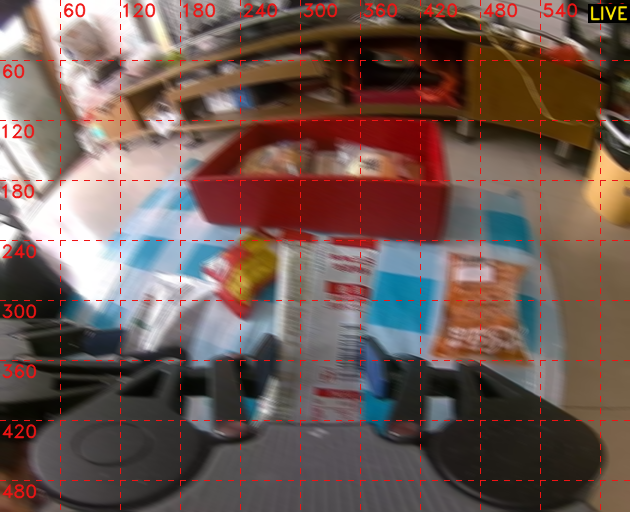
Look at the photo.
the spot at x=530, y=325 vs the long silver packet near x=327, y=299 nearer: The long silver packet near x=327, y=299.
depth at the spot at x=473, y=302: 0.21 meters.
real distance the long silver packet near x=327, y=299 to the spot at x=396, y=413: 0.09 meters.
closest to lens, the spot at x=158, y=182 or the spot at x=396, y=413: The spot at x=396, y=413.
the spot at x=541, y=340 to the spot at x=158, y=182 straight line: 1.28 meters.
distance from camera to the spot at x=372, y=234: 0.30 meters.
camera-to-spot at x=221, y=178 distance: 0.29 meters.
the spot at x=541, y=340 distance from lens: 0.20 meters.
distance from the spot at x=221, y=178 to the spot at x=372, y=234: 0.17 meters.
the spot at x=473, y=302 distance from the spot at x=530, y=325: 0.07 meters.
